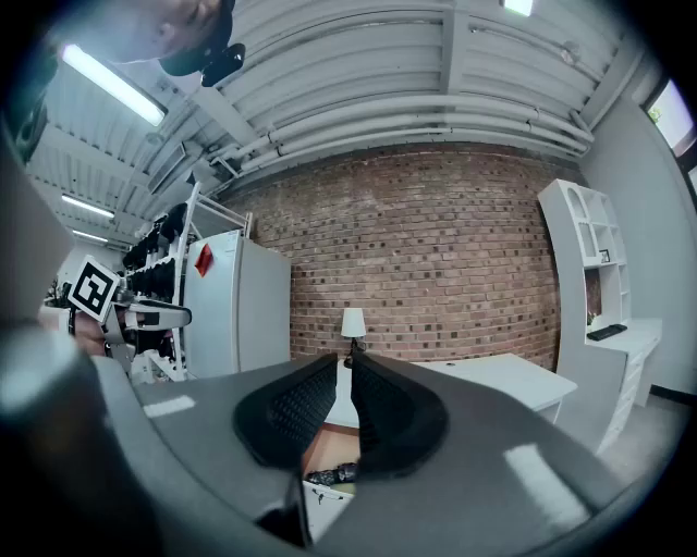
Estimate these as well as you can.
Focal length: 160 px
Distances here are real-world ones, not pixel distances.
Query: How far is point (480, 175) away from point (403, 137)? Use a full sentence.
Result: The real-world distance between point (480, 175) and point (403, 137) is approximately 76.2 cm.
Query: How far is point (289, 310) away from point (296, 247)? Use a full sentence.
Result: The real-world distance between point (289, 310) and point (296, 247) is approximately 51.5 cm.
Query: How far is point (340, 249) away from point (219, 350)? Use a full sentence.
Result: The real-world distance between point (340, 249) and point (219, 350) is approximately 99.5 cm.
Query: Range to point (296, 247)? Use a full sentence.
Result: Looking through the camera, point (296, 247) is about 132.7 cm away.
Query: which one is more distant point (289, 310) or point (219, 350)
Use a full sentence.
Result: As for point (289, 310) and point (219, 350), the farther away is point (289, 310).
Query: the depth at point (354, 302)? Use a full sentence.
Result: The distance from the camera to point (354, 302) comes out to 113.8 cm.
